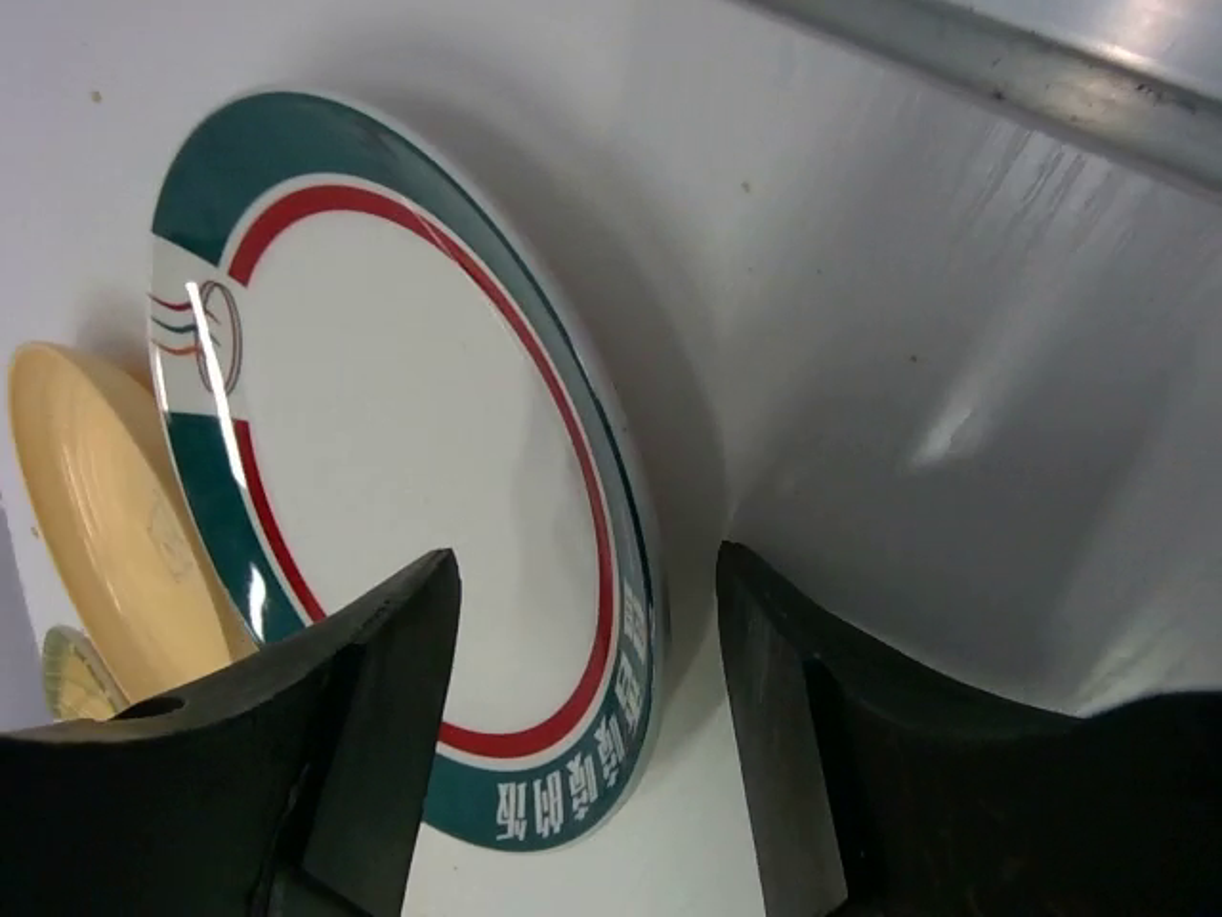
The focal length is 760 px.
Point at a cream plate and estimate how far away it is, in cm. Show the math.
Location: (384, 392)
Edge pixels: (220, 111), (594, 825)
Apparent size = √((594 - 220)² + (825 - 111)²) = 806 px
Actual size ≈ 19.1 cm
Distance from the camera = focal length × actual size / apparent size = 760 × 19.1 / 806 = 18.0 cm
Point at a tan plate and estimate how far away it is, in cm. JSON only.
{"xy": [155, 610], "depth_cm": 36.5}
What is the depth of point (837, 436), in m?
0.133
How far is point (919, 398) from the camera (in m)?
0.123
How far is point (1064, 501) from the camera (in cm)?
11.4
